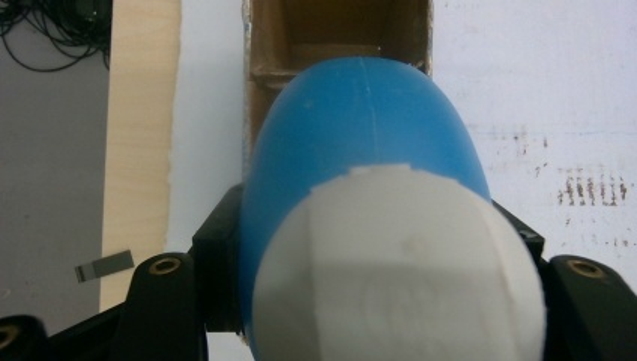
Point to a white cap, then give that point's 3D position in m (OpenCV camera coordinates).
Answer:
(398,263), at (0.015, 0.015, 0.060)

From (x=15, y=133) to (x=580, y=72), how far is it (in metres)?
1.446

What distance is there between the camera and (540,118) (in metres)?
0.346

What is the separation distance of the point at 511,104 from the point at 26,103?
136.6 centimetres

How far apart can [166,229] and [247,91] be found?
0.245m

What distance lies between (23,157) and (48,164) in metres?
0.090

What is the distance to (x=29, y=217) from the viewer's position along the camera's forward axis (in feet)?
3.385

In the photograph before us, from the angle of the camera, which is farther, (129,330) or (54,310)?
(54,310)

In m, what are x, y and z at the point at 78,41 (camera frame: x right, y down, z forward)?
(-0.765, -0.444, 1.030)

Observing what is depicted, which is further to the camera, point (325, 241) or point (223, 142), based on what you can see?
point (223, 142)

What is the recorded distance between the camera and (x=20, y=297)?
3.367 ft

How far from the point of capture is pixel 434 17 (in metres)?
0.353

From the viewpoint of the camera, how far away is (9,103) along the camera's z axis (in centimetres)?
105.6

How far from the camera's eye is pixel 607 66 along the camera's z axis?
348 mm

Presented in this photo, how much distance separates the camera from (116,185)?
0.371 metres

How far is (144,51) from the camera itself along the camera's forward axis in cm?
37.4

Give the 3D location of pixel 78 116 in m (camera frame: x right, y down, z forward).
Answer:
(-0.771, -0.206, 1.038)

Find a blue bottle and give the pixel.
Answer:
(361,128)

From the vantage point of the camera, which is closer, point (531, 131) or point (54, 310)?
point (531, 131)
